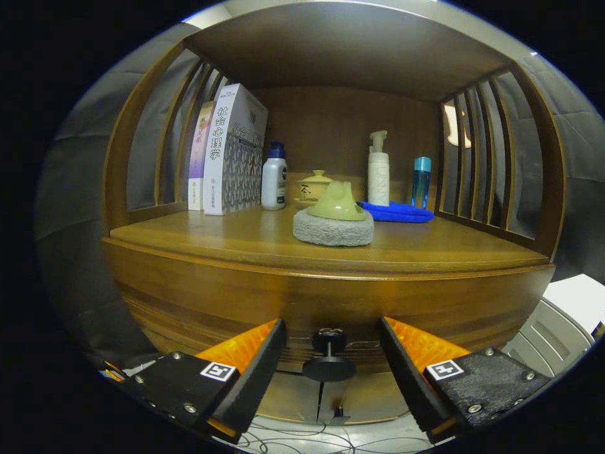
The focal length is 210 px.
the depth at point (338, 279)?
12.8 cm

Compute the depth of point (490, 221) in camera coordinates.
23.6 cm

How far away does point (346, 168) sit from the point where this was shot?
44.6 cm

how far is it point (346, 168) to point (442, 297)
39.0 cm

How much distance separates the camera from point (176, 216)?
27.4 cm

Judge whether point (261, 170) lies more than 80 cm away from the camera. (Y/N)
N

